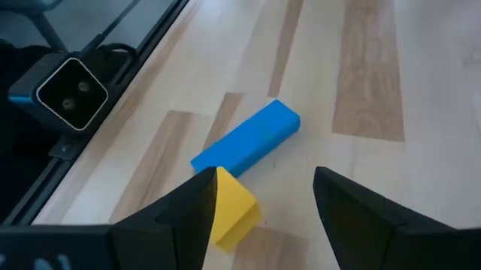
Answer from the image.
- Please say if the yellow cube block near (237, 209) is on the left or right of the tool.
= left
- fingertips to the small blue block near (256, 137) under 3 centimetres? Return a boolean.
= False
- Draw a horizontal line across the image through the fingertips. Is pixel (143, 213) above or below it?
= Below
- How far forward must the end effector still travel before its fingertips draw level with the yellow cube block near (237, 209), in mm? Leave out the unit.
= 6
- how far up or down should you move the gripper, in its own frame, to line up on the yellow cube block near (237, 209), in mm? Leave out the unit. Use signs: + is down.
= 21
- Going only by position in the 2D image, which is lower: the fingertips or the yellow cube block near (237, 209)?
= The yellow cube block near (237, 209)
